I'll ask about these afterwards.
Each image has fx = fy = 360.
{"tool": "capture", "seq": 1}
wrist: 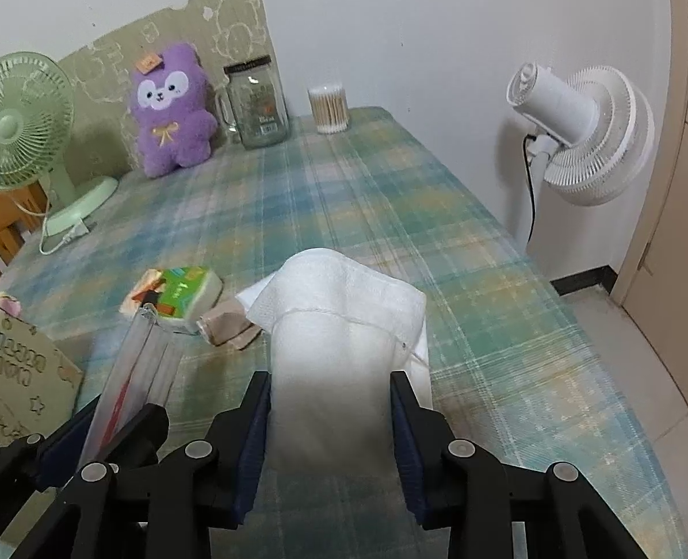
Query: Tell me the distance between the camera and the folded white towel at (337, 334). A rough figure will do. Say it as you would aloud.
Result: twelve centimetres
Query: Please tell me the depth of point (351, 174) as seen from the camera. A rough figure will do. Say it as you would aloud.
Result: thirty-nine centimetres
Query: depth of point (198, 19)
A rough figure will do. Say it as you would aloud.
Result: forty-four centimetres
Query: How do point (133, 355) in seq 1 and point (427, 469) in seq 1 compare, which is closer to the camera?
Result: point (427, 469) in seq 1
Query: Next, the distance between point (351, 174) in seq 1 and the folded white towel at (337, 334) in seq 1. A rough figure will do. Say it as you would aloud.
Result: thirty-one centimetres
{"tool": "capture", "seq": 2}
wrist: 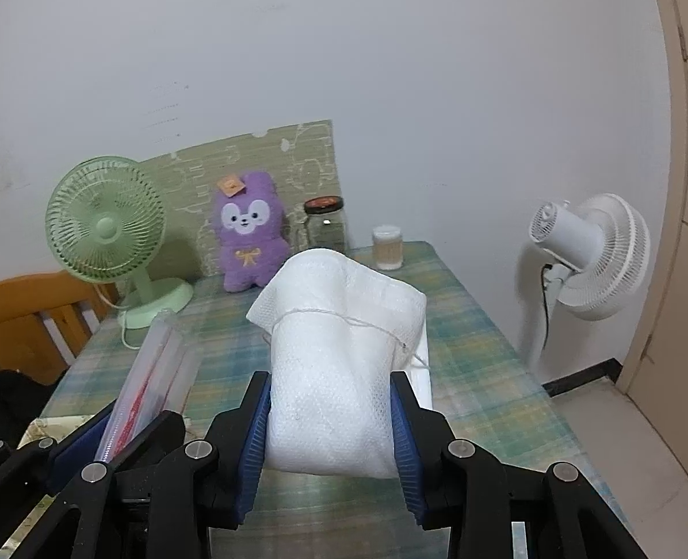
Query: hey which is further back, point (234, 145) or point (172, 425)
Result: point (234, 145)
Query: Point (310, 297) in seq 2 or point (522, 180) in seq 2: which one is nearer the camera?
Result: point (310, 297) in seq 2
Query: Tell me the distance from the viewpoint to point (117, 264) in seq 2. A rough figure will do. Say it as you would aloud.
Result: fifty centimetres
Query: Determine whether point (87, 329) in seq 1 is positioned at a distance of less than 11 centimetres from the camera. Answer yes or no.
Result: no
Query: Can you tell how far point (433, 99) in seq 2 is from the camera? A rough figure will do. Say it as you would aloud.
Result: sixty-four centimetres
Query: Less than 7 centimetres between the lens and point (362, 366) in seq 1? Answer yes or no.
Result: no
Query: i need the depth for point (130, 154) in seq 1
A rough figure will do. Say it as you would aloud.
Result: fifty-seven centimetres
